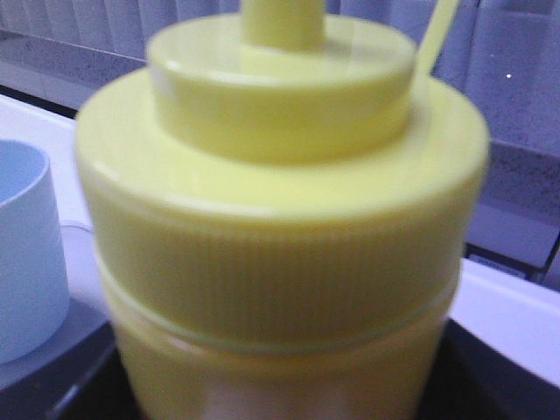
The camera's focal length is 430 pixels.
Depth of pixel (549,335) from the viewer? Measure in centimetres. 26.8 cm
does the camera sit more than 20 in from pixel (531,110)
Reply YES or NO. NO
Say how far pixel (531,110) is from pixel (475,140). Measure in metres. 0.304 m
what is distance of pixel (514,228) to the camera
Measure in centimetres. 30.8 cm
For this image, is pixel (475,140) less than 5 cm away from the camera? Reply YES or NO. NO
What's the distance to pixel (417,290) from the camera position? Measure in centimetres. 6.6 cm
